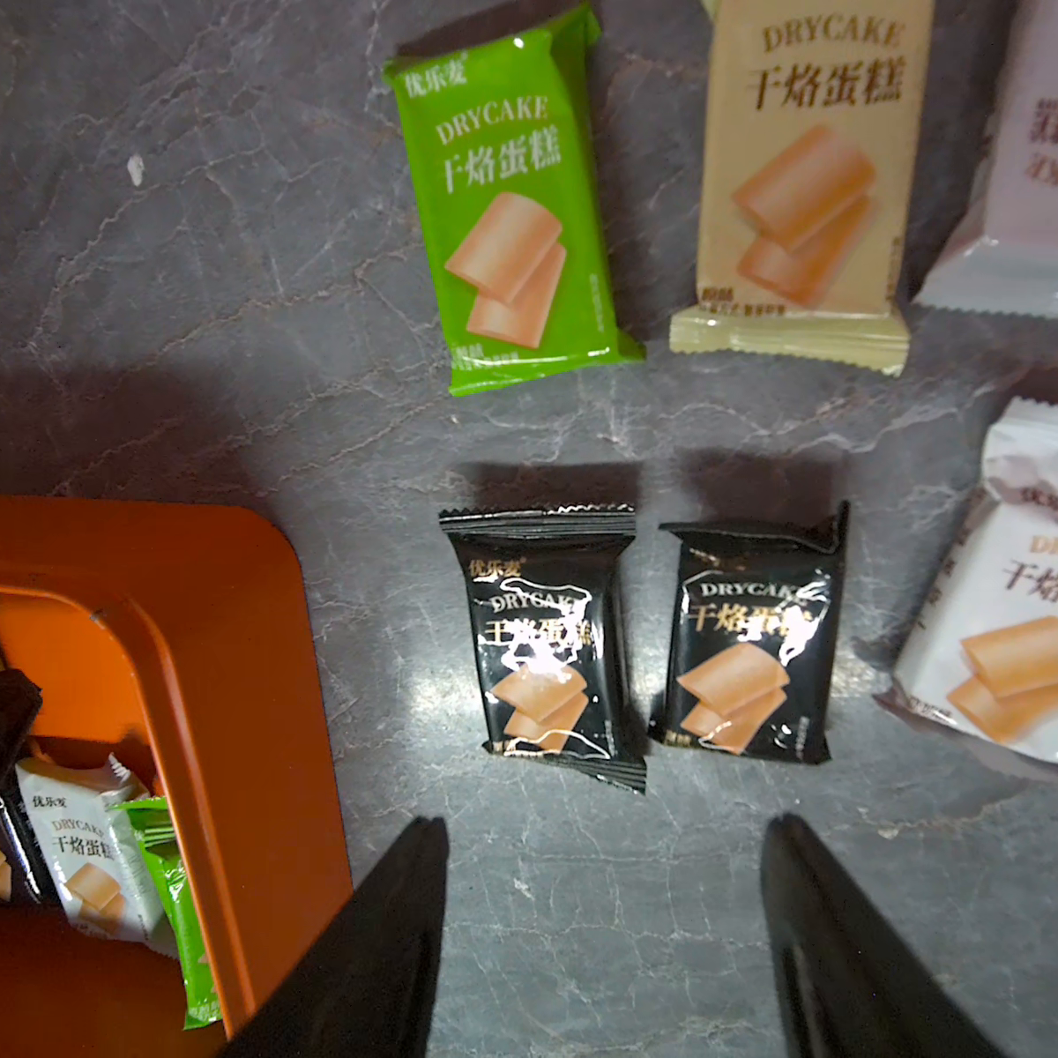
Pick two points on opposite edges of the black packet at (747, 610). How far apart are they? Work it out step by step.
True span ≈ 6.4 cm
Opposite edges: (736, 753), (754, 522)
Apparent span = √((754 − 736)² + (753 − 522)²) = 232 px
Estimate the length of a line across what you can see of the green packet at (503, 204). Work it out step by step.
True span ≈ 4.3 cm
Opposite edges: (421, 222), (595, 185)
Apparent span = √((595 − 421)² + (222 − 185)²) = 178 px
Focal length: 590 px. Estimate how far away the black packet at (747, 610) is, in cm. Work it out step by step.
Distance = focal length × true span / apparent span = 590 × 6.4 / 232 = 16.3 cm
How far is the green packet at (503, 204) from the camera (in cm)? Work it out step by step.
Distance = focal length × true span / apparent span = 590 × 4.3 / 178 = 14.3 cm
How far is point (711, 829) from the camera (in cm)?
19.8
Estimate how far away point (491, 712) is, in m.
0.182
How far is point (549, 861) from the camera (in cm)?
21.4
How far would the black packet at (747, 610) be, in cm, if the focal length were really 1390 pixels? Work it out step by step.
Distance = focal length × true span / apparent span = 1390 × 6.4 / 232 = 38.3 cm
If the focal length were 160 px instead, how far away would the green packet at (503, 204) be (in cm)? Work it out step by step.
Distance = focal length × true span / apparent span = 160 × 4.3 / 178 = 3.9 cm
